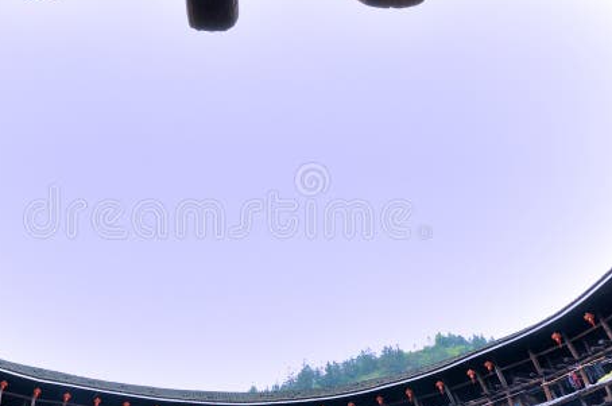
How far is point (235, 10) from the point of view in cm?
217

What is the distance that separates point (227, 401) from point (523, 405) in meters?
17.9

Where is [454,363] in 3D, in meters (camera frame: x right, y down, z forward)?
(8.30, 9.39, 30.03)

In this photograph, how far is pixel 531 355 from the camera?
2889 cm

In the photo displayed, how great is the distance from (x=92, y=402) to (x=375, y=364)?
176ft

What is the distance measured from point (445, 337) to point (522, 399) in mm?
55303

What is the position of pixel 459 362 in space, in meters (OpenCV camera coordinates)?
(8.48, 9.25, 29.88)

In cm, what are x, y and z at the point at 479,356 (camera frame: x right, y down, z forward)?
(946, 877, 2953)

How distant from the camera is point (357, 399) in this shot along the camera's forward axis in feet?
110

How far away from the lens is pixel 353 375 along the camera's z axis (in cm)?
7503

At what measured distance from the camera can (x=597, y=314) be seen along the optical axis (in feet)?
88.6

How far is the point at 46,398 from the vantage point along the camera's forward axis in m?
28.7

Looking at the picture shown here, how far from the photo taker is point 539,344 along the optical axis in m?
29.0

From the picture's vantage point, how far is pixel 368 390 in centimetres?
3214

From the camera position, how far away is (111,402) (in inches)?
1217
